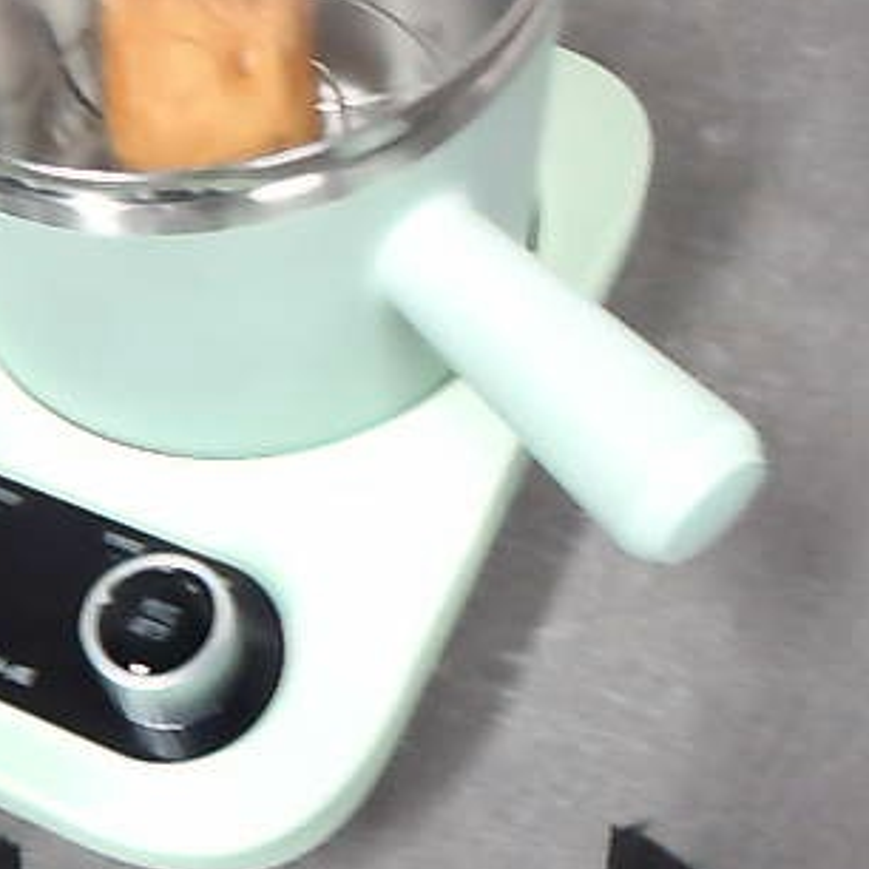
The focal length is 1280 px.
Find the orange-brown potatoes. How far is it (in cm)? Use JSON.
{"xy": [203, 38], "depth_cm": 26.4}
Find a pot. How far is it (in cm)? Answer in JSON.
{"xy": [228, 265], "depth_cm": 25.1}
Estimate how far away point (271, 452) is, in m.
0.311
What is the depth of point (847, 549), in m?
0.350
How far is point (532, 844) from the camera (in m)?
0.318
